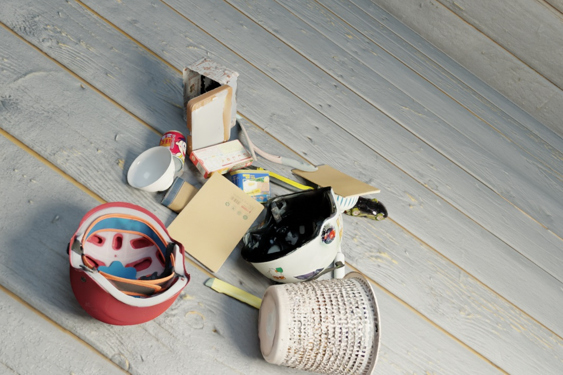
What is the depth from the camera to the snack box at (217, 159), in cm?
124.3
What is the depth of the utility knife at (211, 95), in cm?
143.7
